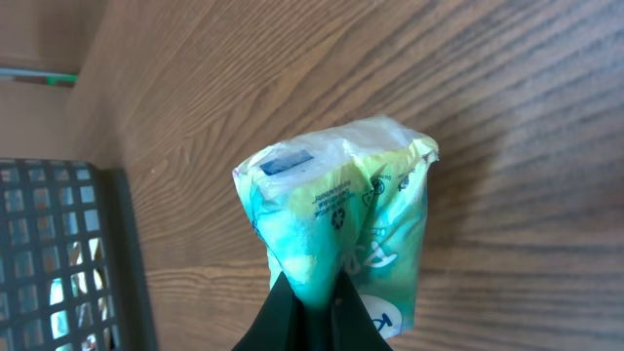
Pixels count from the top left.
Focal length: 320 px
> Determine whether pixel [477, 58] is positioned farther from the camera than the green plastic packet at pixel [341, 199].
yes
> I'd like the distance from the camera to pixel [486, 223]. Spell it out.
five inches
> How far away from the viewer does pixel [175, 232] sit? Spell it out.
fourteen inches
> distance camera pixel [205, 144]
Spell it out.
eleven inches
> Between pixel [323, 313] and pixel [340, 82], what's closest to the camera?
pixel [323, 313]
